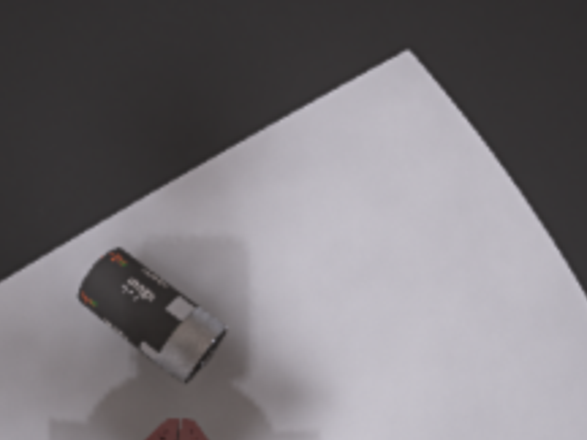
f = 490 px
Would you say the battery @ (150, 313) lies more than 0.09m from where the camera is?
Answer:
Yes
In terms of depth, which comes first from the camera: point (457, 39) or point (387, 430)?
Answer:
Point (387, 430)
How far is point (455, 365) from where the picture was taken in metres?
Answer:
0.184m
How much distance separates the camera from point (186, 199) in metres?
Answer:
0.197m
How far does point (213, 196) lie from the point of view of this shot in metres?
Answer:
0.198m
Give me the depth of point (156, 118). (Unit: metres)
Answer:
0.208m
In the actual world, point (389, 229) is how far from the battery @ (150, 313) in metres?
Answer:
0.099m
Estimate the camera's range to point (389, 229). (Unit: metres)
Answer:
0.198m
